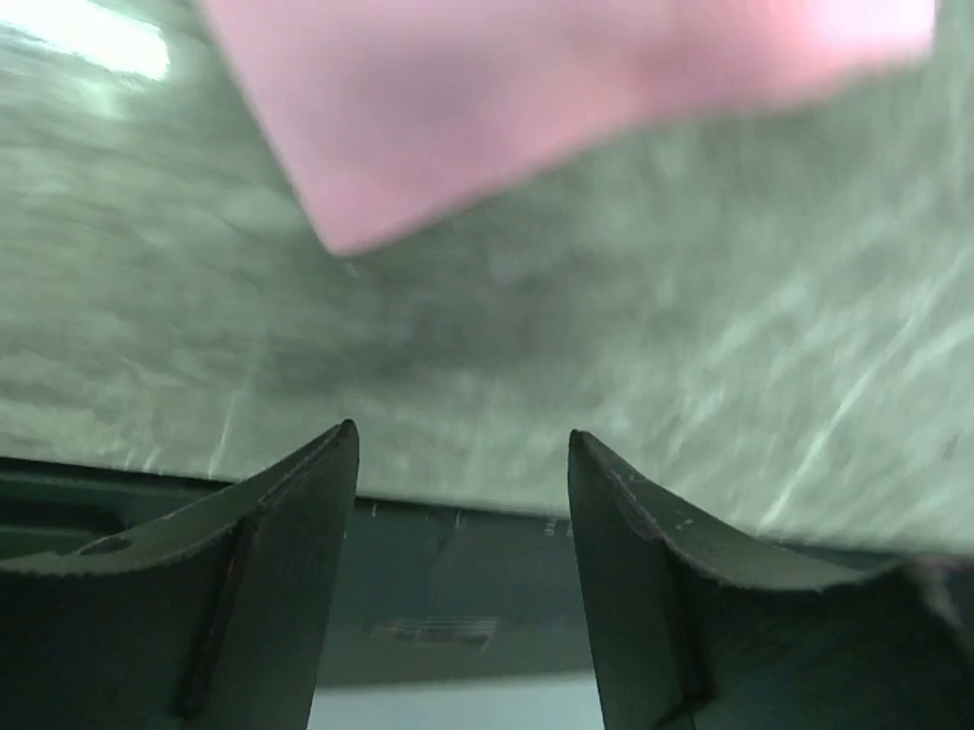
Horizontal alignment with the pink cloth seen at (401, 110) requires moving which way, left or right?
Answer:
left
Forward gap along the approach axis between gripper tips and the pink cloth? Round it.
Answer:
2 in
